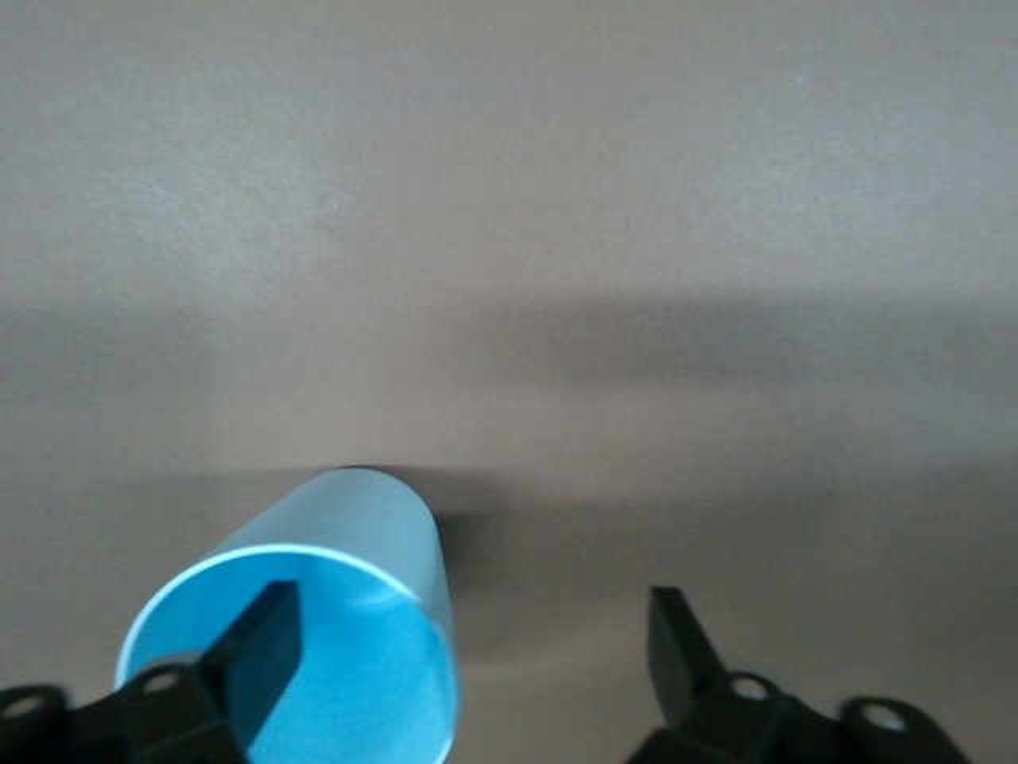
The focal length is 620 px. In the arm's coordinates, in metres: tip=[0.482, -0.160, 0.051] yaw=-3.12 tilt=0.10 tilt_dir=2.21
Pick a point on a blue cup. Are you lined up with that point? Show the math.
Blue cup: at (373, 693)
Going straight down, the gripper lands at: (476, 532)
Error right in the picture: about -0.033 m
Error up in the picture: about -0.032 m
Picture right, in the arm's axes = (cos(yaw), sin(yaw)) = (cos(-3.12), sin(-3.12)) = (-1.000, -0.022)
Picture up, in the arm's axes = (-sin(yaw), cos(yaw)) = (0.022, -1.000)
Move = error right * picture right + error up * picture up = -0.033 * (-1.000, -0.022) + (-0.032) * (0.022, -1.000) = (0.032, 0.033) m
Target = tip + move = (0.482, -0.160) + (0.032, 0.033) = (0.514, -0.127) m
Distance to move = sqrt(0.032^2 + 0.033^2) = 0.046 m
Lined up (within 0.02 m)? 0.046 >= 0.02, so no
